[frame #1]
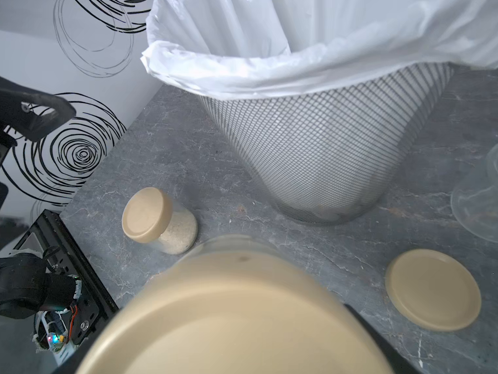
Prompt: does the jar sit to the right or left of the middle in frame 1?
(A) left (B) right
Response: A

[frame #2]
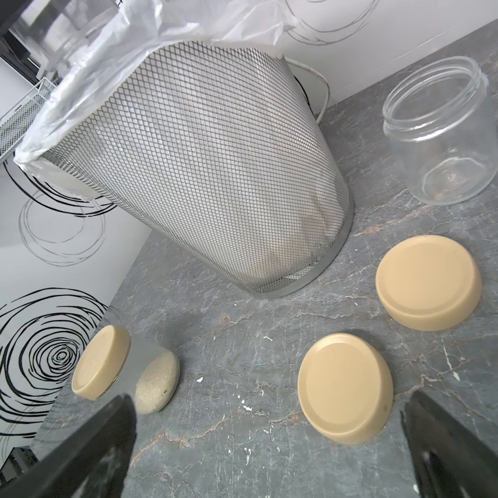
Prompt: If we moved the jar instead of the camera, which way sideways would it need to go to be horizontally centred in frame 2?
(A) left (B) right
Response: A

